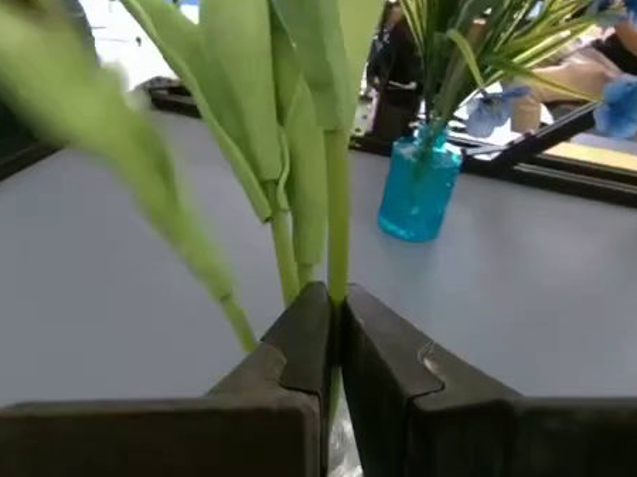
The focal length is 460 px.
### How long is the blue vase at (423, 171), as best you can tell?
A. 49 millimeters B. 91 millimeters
B

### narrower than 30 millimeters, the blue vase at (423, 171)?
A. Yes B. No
B

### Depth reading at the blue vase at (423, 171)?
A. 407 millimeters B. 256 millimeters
A

